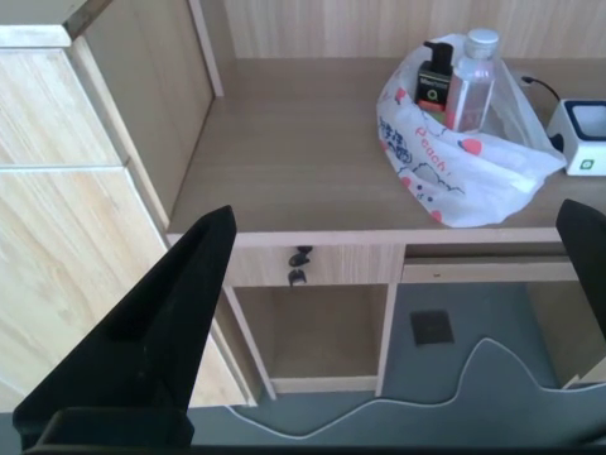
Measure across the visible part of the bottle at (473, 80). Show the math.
Real size ≈ 4.8 cm
Endpoints: (453, 76), (492, 84)
Size in the image = √((492 − 453)² + (84 − 76)²) = 40 px
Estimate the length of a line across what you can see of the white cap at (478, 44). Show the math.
Real size ≈ 3.7 cm
Endpoints: (465, 44), (498, 44)
Size in the image = 498 − 465 = 33 px
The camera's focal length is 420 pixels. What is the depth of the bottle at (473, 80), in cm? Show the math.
Distance from the camera = focal length × real size ÷ size in the image = 420 × 4.8 ÷ 40 = 50.4 cm
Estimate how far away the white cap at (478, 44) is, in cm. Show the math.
Distance from the camera = focal length × real size ÷ size in the image = 420 × 3.7 ÷ 33 = 47.1 cm
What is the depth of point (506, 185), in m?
0.481
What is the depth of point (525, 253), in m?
0.611
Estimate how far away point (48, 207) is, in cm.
47.0
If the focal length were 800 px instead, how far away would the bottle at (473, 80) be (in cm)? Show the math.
Distance from the camera = focal length × real size ÷ size in the image = 800 × 4.8 ÷ 40 = 96.0 cm
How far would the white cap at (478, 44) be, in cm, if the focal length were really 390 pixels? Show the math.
Distance from the camera = focal length × real size ÷ size in the image = 390 × 3.7 ÷ 33 = 43.7 cm
